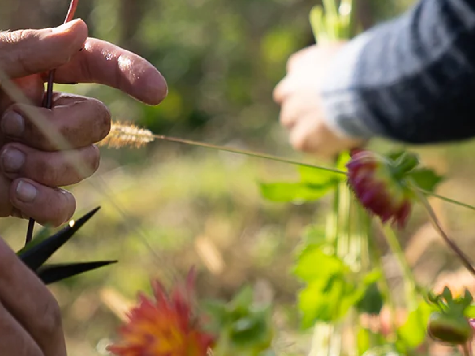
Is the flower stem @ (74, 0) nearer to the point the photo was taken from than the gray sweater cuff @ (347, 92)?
Yes

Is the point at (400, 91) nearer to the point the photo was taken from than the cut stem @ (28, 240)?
No

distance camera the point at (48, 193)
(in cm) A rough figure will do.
Roughly 88 centimeters.

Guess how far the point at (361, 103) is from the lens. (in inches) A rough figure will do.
The point at (361, 103) sits about 51 inches away.

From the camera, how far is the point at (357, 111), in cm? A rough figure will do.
Close to 130 centimeters.

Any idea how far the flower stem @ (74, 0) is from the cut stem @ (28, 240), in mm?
Roughly 128 millimeters in a straight line.

